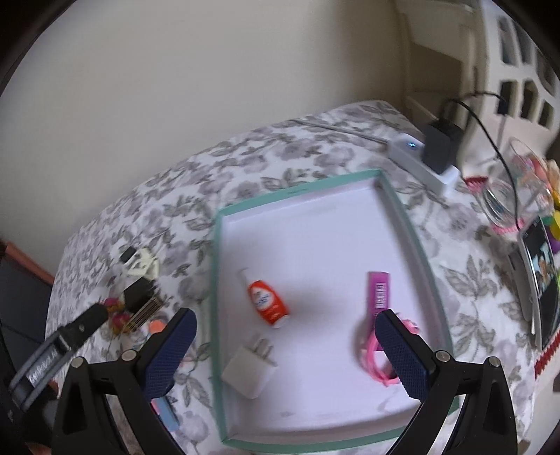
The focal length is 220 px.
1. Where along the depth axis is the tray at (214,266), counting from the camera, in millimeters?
249 mm.
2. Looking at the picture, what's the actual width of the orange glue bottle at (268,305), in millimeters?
26 mm.
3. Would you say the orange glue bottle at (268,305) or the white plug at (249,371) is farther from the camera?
The orange glue bottle.
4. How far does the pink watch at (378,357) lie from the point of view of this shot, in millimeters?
173 mm.
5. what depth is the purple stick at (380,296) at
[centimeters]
19.2 cm.
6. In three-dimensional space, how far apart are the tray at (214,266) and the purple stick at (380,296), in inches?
7.4 in.
